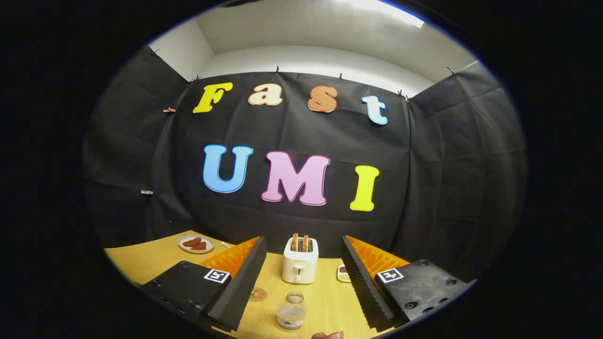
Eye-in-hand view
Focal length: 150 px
The surface at (x=386, y=108) is less than 0.53 metres from camera, true? -> No
Checking: how far is the surface at (x=266, y=130) from my camera right now? -> In camera coordinates, the surface at (x=266, y=130) has a depth of 0.851 metres.
The surface at (x=286, y=144) to the surface at (x=277, y=207), how far? -> Going straight from the surface at (x=286, y=144) to the surface at (x=277, y=207) covers 0.400 metres.
How far is the surface at (x=374, y=122) from where the picture was taken? -> The estimated depth of the surface at (x=374, y=122) from the camera is 0.870 metres.
Please tell me the depth of the surface at (x=207, y=157) as seen from the camera. -> The surface at (x=207, y=157) sits 0.826 metres from the camera.
Quick one: depth of the surface at (x=277, y=207)? -> Relative to the camera, the surface at (x=277, y=207) sits at a depth of 0.790 metres.
Length of the straight line joining the surface at (x=266, y=130) and the surface at (x=374, y=122)? -> The surface at (x=266, y=130) and the surface at (x=374, y=122) sit about 0.676 metres from each other.
